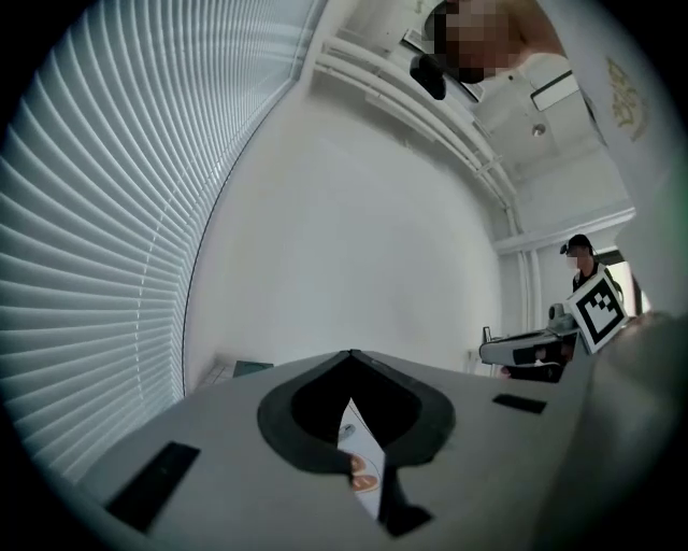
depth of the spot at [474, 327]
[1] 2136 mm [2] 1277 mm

2

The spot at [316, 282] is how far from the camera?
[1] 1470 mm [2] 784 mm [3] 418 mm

2

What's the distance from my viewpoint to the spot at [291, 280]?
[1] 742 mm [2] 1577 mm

1

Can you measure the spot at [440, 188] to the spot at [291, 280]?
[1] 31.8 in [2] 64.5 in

2

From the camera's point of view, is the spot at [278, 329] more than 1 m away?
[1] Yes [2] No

2

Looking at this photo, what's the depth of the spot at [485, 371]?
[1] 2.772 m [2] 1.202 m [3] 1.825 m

2

